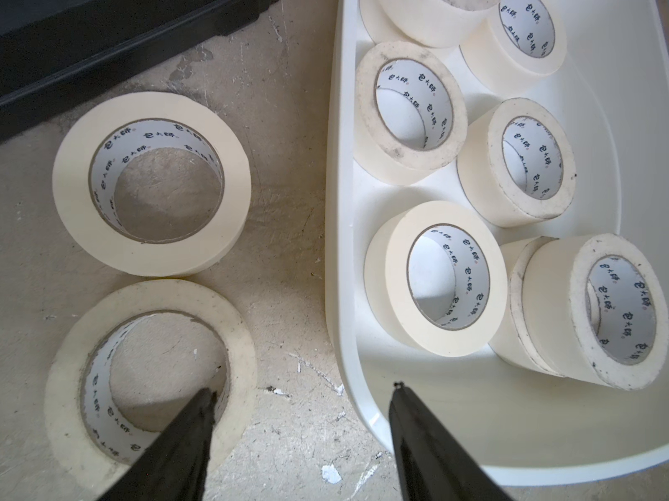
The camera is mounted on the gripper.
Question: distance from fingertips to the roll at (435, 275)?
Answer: approx. 8.2 inches

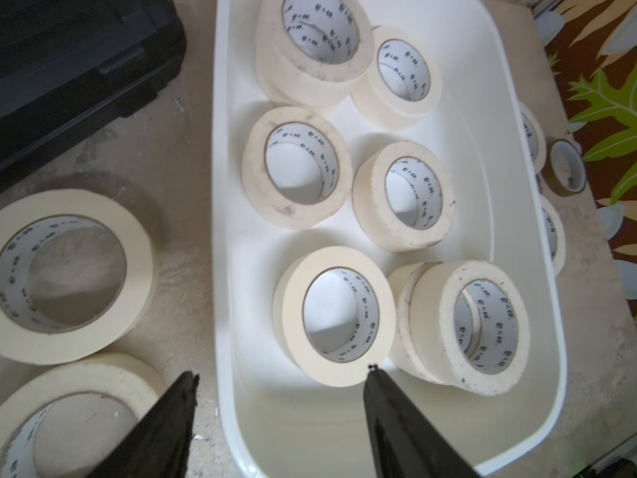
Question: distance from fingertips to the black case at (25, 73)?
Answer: approx. 9.4 inches

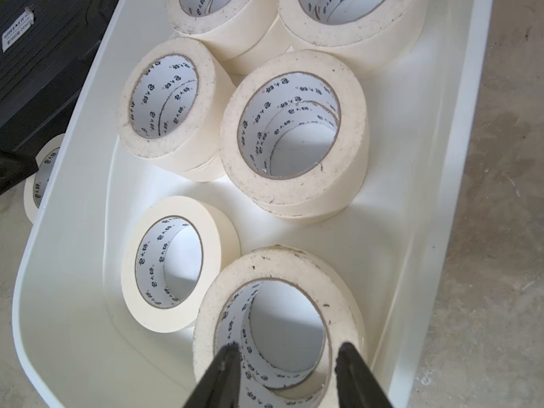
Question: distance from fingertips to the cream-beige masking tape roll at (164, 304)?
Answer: approx. 8.1 inches

